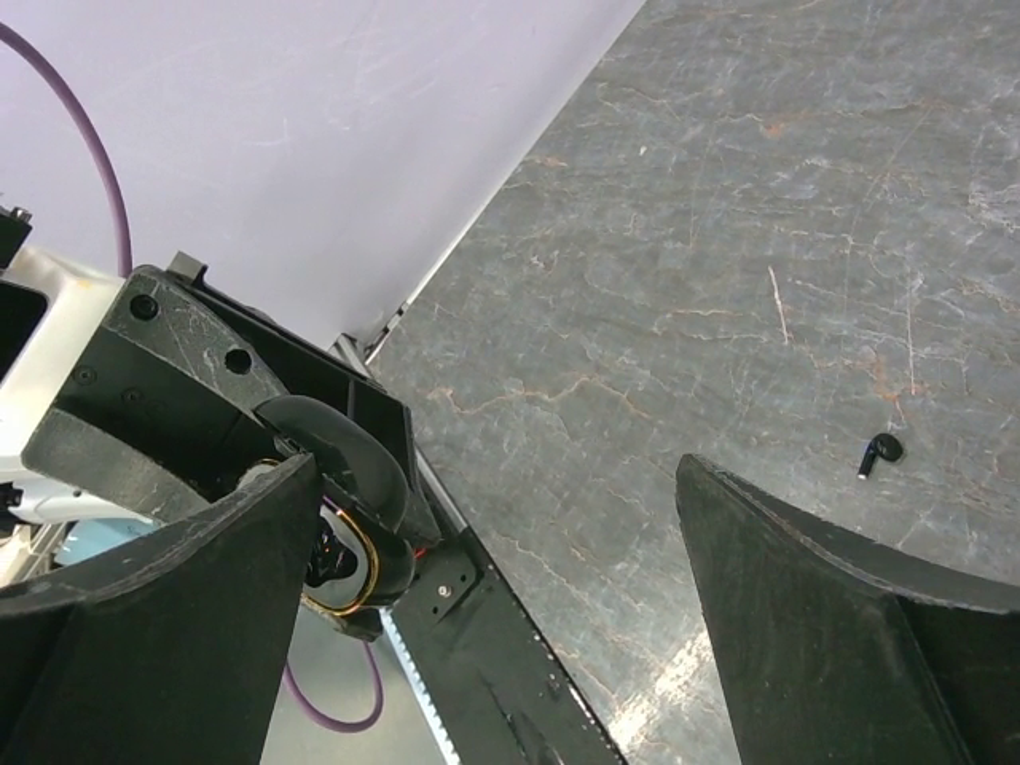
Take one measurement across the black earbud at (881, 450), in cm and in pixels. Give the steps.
True size ≈ 2.4 cm
Endpoints: (861, 462), (897, 442)
Apparent size = √((897 - 861)² + (462 - 442)²) = 41 px
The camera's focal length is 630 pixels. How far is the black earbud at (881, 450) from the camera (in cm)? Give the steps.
Depth = focal length · true size / apparent size = 630 · 2.4 / 41 = 36.9 cm
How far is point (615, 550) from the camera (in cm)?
47.6
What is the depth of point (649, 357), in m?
0.521
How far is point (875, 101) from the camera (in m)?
0.477
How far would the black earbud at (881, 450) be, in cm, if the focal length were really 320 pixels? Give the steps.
Depth = focal length · true size / apparent size = 320 · 2.4 / 41 = 18.7 cm
